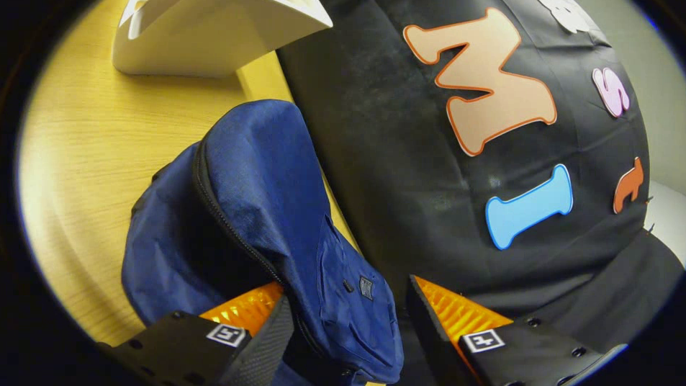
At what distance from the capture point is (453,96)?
0.424 meters

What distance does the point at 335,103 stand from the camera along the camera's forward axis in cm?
49.9

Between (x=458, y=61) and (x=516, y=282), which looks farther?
(x=516, y=282)

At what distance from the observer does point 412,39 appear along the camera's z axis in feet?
1.329

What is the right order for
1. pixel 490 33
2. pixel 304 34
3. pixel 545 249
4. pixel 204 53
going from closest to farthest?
pixel 204 53 → pixel 304 34 → pixel 490 33 → pixel 545 249

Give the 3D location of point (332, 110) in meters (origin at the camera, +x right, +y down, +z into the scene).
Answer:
(-0.028, -0.217, 0.504)

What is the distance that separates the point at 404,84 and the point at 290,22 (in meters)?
0.342

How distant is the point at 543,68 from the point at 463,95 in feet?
0.905

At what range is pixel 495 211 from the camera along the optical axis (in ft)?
1.518

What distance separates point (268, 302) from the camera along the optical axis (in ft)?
0.328

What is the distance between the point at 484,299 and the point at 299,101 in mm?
817

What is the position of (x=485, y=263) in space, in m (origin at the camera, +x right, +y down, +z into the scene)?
(0.368, 0.221, 0.496)

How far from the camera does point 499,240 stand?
0.476 meters

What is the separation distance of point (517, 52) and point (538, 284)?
77.9 cm

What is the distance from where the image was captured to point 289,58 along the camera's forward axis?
521 mm

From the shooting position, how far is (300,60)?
0.511 meters

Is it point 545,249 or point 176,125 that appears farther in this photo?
point 545,249

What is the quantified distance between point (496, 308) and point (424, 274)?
32.8cm

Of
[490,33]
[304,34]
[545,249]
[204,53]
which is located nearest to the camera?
[204,53]

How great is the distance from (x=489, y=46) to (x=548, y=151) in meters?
0.333

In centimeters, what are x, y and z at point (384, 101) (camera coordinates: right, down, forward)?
(8.9, -23.0, 47.0)

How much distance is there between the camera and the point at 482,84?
0.393 metres

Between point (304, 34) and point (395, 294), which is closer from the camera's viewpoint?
point (304, 34)
